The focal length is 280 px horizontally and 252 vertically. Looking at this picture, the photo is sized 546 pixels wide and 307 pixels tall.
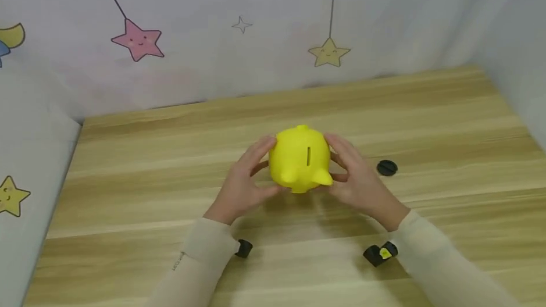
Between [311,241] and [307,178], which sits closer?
[307,178]

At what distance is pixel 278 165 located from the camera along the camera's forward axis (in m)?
0.441

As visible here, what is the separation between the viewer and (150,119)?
2.242 feet

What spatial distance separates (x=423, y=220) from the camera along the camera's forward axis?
399 millimetres

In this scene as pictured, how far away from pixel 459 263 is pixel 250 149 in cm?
32.9

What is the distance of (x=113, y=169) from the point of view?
60.9 centimetres

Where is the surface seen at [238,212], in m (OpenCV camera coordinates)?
(-0.053, 0.100, 0.436)

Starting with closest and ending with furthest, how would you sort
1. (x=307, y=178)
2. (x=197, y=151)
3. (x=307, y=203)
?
(x=307, y=178) → (x=307, y=203) → (x=197, y=151)

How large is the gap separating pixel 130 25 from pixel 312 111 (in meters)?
0.421

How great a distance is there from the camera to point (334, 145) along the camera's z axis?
1.463ft

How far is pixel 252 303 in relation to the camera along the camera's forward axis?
17.95 inches

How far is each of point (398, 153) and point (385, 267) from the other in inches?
9.72

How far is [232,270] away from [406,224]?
287 mm

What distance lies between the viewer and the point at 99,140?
0.673 m

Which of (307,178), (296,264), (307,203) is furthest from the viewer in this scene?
(307,203)

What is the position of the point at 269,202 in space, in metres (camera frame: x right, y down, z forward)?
(-0.007, 0.105, 0.555)

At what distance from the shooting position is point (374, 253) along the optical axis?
44.0 cm

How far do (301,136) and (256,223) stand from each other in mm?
210

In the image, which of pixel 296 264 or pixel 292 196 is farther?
pixel 292 196

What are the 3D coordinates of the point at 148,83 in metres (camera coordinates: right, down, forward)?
(-0.294, -0.184, 0.650)

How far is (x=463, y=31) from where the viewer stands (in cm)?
61.9

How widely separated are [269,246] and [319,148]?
0.712ft
